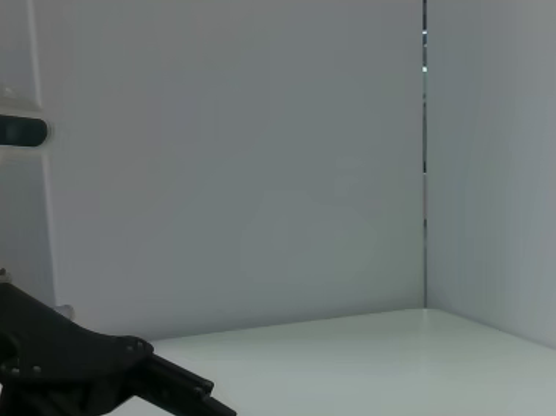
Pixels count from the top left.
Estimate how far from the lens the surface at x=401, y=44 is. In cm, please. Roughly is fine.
98 centimetres

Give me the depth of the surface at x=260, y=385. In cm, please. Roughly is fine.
72 centimetres

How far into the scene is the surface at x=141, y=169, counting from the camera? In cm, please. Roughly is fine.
89 centimetres

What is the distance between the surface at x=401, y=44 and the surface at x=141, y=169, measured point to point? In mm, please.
319 millimetres

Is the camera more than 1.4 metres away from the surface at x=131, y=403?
no

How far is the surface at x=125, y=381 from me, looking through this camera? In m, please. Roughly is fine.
0.44 metres

